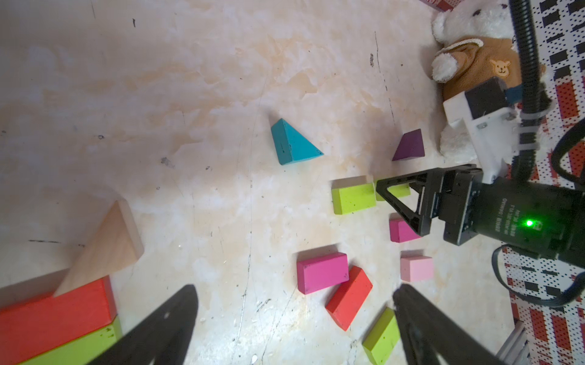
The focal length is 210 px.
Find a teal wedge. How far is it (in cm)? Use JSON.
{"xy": [292, 145], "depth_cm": 20.1}
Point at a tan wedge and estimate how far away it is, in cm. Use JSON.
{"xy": [107, 246], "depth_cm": 12.8}
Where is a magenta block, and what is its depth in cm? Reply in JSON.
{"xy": [401, 232], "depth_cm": 29.2}
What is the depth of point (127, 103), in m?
0.164
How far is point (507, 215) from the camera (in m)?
0.176
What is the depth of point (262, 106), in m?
0.222
